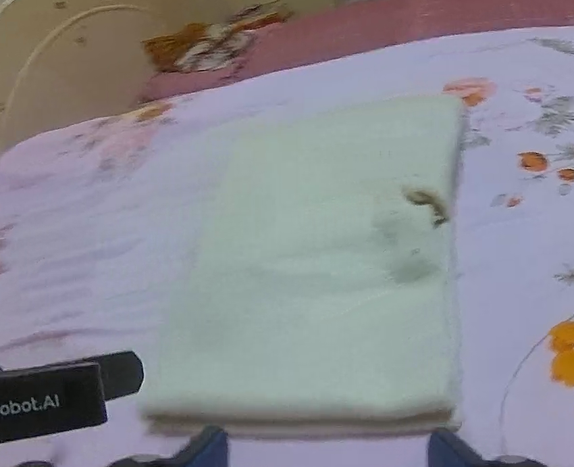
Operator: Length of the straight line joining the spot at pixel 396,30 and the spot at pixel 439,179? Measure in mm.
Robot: 1348 mm
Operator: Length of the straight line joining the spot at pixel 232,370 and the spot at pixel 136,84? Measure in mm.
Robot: 1757 mm
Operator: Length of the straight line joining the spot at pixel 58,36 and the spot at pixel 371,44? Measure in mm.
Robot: 1008 mm
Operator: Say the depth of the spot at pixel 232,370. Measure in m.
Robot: 0.258 m
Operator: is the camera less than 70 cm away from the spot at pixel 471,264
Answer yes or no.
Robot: Yes
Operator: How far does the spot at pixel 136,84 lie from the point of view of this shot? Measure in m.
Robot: 1.801 m
